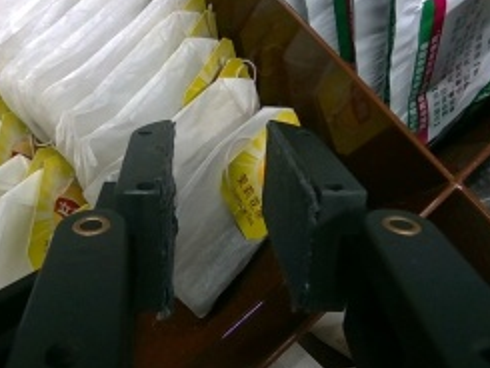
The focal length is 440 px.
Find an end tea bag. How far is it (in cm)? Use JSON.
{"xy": [217, 221], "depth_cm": 11.5}
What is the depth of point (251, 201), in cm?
11.4
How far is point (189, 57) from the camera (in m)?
0.12
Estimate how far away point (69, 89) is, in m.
0.11
